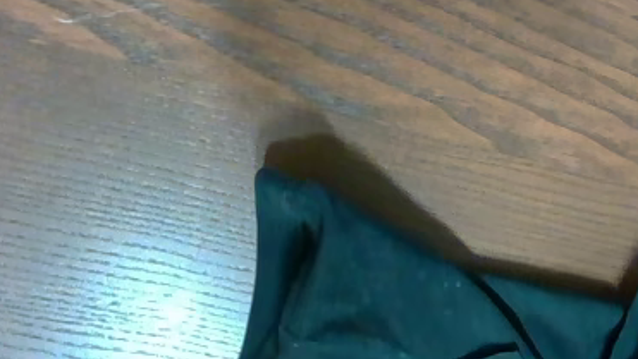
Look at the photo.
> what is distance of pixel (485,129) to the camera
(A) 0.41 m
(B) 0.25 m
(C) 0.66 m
B
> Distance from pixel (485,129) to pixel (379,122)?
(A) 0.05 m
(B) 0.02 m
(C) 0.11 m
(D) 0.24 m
A
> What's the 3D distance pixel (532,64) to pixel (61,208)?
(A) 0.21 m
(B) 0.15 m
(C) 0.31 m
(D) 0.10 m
A
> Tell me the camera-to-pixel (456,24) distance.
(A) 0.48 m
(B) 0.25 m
B
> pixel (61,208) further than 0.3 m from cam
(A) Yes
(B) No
B
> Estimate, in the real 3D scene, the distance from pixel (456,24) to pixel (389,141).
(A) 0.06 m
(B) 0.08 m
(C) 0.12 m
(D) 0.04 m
A
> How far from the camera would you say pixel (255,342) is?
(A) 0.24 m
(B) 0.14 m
A
